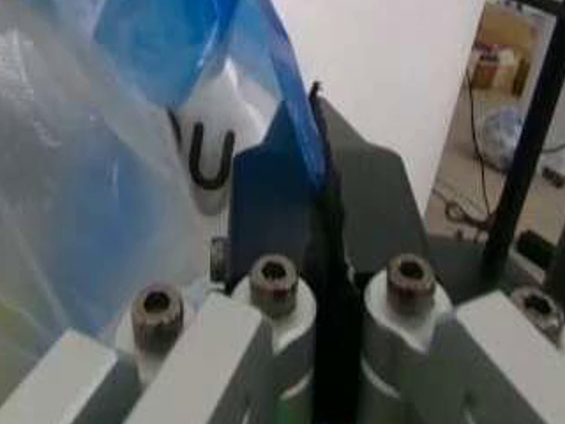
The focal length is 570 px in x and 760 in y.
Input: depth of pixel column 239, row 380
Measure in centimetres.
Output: 7.7 centimetres
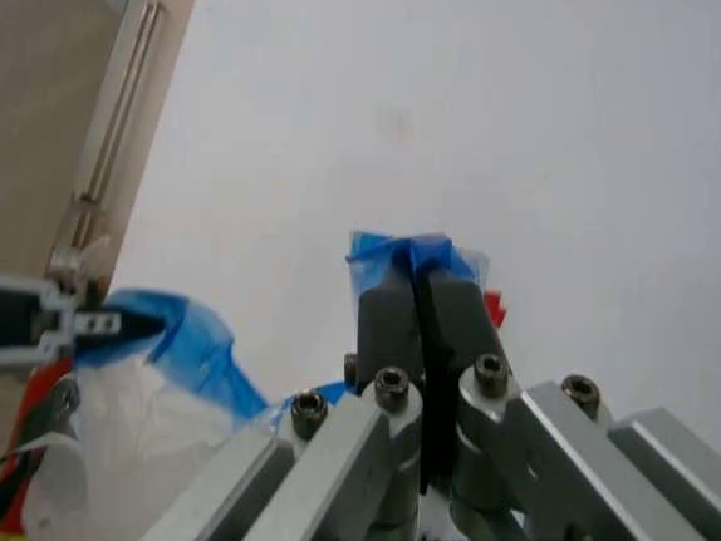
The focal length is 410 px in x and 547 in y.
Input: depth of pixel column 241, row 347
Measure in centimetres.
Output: 68.5 centimetres
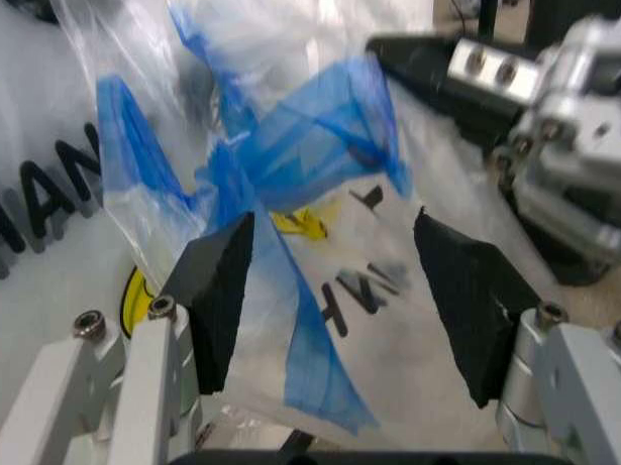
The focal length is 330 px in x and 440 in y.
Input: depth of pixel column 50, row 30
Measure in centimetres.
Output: 16.9 centimetres
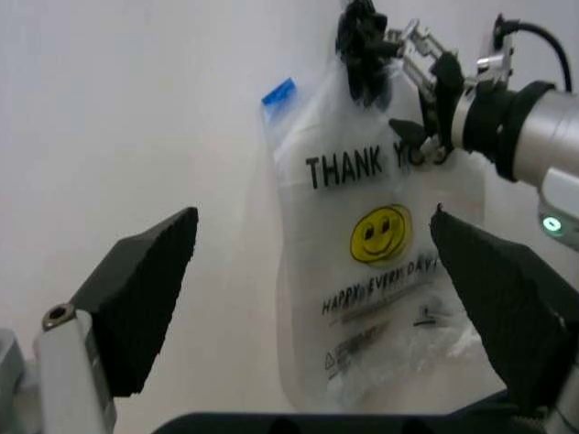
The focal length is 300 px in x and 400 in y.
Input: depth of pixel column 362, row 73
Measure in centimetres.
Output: 40.9 centimetres
